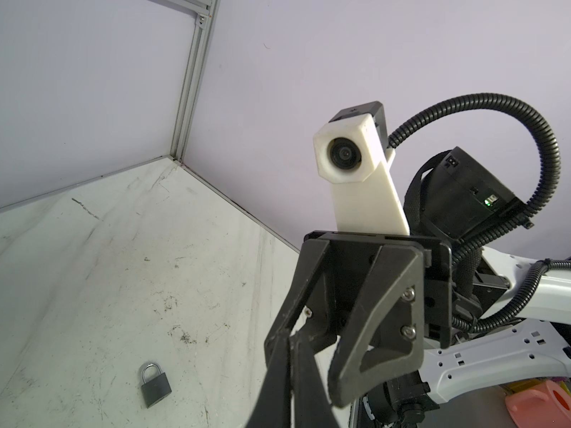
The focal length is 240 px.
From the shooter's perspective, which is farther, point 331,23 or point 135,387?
point 331,23

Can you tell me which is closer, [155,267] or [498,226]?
[498,226]

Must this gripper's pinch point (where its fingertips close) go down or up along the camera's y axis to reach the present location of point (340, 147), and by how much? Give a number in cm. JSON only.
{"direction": "up", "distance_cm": 8.6}

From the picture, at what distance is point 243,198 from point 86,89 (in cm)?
43.4

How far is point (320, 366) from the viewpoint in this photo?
499 mm

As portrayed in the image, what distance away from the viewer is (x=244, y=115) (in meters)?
0.665

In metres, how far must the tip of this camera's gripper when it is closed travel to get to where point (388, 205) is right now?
0.103

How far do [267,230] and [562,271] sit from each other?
0.588 meters

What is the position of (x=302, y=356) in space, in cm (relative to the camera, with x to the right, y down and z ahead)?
(0.6, 4.4, 7.9)

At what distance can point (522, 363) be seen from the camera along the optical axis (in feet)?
1.054

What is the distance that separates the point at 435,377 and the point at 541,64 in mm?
562

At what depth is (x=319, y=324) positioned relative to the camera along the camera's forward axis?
0.540 ft

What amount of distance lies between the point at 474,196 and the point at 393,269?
107mm

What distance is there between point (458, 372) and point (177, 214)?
0.631 meters

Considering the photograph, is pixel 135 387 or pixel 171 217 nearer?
pixel 135 387

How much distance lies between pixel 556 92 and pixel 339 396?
26.10 inches

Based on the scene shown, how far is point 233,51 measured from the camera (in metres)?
0.603

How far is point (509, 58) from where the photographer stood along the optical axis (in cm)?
43.7

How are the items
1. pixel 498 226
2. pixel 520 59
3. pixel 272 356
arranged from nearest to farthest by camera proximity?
pixel 272 356 < pixel 498 226 < pixel 520 59

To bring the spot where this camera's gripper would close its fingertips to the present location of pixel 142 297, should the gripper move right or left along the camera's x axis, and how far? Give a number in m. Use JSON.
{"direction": "left", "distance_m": 0.256}

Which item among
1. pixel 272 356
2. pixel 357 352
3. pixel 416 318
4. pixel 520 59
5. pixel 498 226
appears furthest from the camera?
pixel 520 59

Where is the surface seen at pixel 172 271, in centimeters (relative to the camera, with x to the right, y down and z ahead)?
(-22.8, 10.9, 49.9)

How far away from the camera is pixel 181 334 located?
42.8 centimetres

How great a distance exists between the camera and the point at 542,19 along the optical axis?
0.401 m

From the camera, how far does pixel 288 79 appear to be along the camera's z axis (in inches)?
23.17

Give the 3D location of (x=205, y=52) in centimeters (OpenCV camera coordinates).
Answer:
(-20.6, -38.9, 62.6)

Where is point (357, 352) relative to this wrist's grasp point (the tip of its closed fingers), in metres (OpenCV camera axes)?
(0.028, 0.006, 0.009)
